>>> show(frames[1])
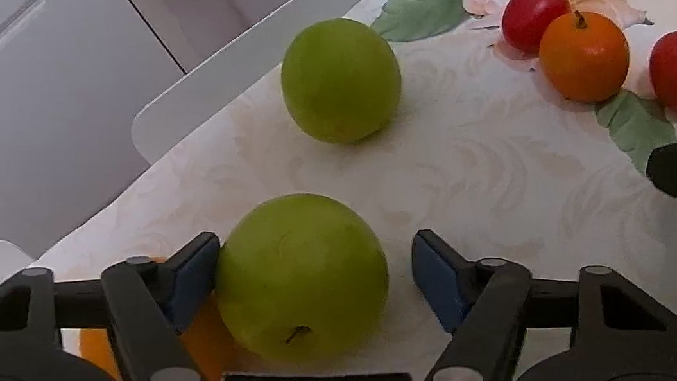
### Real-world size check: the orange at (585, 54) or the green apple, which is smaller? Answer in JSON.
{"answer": "orange"}

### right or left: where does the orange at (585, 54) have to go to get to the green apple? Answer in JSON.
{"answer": "left"}

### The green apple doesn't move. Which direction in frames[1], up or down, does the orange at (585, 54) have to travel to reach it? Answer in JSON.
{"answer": "down"}

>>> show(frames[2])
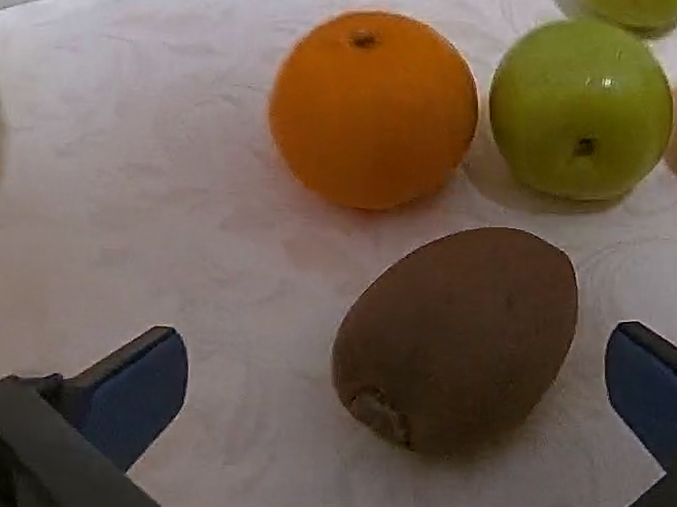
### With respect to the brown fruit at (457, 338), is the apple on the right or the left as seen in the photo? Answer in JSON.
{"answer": "right"}

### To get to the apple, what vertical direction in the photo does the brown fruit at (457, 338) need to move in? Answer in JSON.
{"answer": "up"}

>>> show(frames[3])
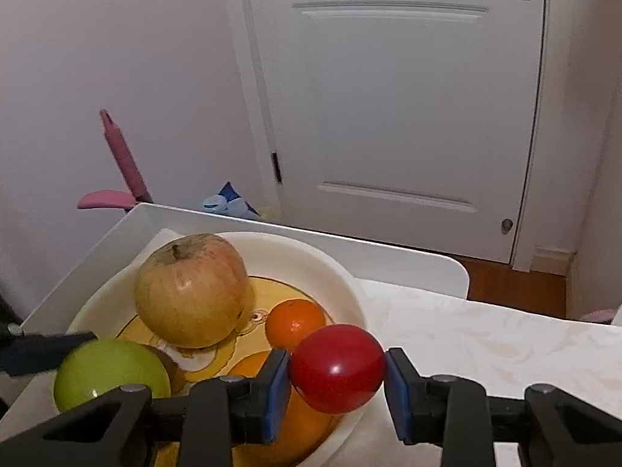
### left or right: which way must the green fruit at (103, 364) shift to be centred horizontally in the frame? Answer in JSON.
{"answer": "right"}

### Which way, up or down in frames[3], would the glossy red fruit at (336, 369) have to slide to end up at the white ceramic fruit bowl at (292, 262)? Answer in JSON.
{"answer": "up"}

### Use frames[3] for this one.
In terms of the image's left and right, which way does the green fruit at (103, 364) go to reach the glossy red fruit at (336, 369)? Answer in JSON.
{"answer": "right"}

